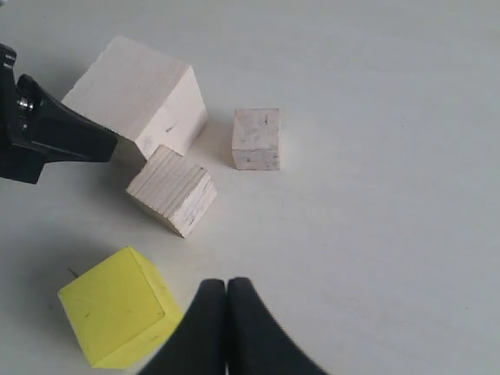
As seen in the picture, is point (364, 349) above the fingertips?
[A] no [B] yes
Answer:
[A] no
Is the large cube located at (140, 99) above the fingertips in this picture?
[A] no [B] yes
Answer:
[B] yes
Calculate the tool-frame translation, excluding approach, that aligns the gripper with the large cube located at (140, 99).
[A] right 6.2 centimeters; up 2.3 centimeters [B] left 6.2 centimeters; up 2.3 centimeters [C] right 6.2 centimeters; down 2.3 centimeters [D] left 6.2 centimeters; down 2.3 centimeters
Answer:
[B] left 6.2 centimeters; up 2.3 centimeters
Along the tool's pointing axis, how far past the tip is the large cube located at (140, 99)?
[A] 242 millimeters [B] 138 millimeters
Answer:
[A] 242 millimeters
